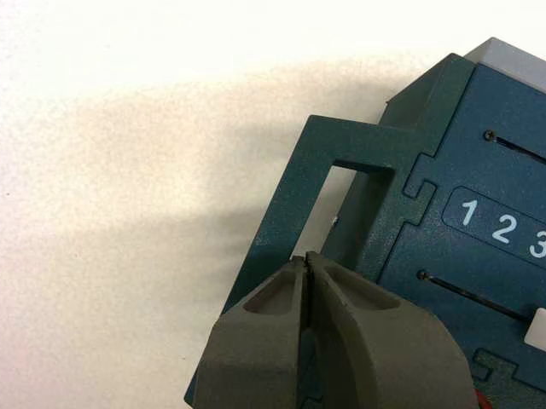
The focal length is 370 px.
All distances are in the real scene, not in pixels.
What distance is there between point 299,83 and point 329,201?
0.072 m

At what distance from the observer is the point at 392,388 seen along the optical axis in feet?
0.224

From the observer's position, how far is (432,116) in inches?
5.19

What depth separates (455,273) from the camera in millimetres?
134

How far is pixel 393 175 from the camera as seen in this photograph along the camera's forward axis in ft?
0.437

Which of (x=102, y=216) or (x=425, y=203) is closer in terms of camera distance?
(x=425, y=203)

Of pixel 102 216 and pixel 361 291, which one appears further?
pixel 102 216

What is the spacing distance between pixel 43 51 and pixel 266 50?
0.131 meters

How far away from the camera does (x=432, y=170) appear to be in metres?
0.132

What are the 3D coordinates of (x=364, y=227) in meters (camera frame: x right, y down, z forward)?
(0.035, 0.009, 0.141)

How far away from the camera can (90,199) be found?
0.222m

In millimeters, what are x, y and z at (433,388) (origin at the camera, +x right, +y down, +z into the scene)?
(30, 35, 68)

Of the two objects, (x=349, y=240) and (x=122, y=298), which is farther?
(x=122, y=298)

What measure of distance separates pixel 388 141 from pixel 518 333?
87 mm

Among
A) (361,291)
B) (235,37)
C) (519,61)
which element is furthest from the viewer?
(235,37)

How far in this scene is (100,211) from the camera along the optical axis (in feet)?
0.730

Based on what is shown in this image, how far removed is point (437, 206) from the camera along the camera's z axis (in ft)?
0.435

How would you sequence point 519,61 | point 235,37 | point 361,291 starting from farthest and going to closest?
point 235,37
point 519,61
point 361,291

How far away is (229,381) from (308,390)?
80 millimetres

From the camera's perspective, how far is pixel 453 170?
0.433 feet

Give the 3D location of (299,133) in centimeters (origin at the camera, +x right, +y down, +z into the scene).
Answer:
(1.5, -4.2, 21.8)

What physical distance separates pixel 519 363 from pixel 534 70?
109mm

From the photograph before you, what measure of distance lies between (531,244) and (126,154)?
0.206m
